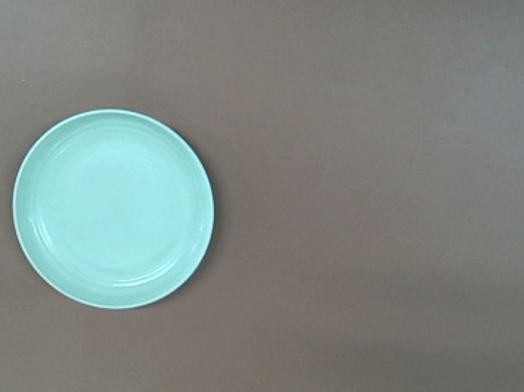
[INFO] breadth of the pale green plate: 199 millimeters.
